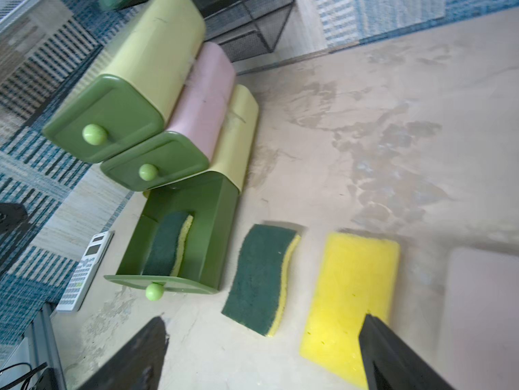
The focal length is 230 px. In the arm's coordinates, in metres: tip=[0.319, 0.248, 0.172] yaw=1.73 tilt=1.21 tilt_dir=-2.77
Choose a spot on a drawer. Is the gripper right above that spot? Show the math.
Drawer: at (166, 158)
Spot straight below the gripper: (345, 373)
Gap right in the picture ≈ -0.171 m
Gap up in the picture ≈ 0.226 m
Picture right, in the arm's axes = (cos(yaw), sin(yaw)) = (cos(1.73), sin(1.73)) = (-0.159, 0.987)
Picture up, in the arm's axes = (-sin(yaw), cos(yaw)) = (-0.987, -0.159)
Move = gap right × picture right + gap up × picture up = -0.171 × (-0.159, 0.987) + 0.226 × (-0.987, -0.159) = (-0.196, -0.205) m
Target = tip + move = (0.319, 0.248) + (-0.196, -0.205) = (0.123, 0.043) m
Distance to move = √((-0.196)² + (-0.205)²) = 0.284 m
Lined up (within 0.02 m)? 0.284 ≥ 0.02, so no
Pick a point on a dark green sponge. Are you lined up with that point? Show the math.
Dark green sponge: at (168, 245)
Spot straight below the gripper: (345, 373)
Gap right in the picture ≈ -0.256 m
Gap up in the picture ≈ 0.174 m
Picture right, in the arm's axes = (cos(yaw), sin(yaw)) = (cos(1.73), sin(1.73)) = (-0.159, 0.987)
Picture up, in the arm's axes = (-sin(yaw), cos(yaw)) = (-0.987, -0.159)
Move = gap right × picture right + gap up × picture up = -0.256 × (-0.159, 0.987) + 0.174 × (-0.987, -0.159) = (-0.131, -0.280) m
Target = tip + move = (0.319, 0.248) + (-0.131, -0.280) = (0.188, -0.032) m
Distance to move = √((-0.131)² + (-0.280)²) = 0.309 m
Lined up (within 0.02 m)? 0.309 ≥ 0.02, so no
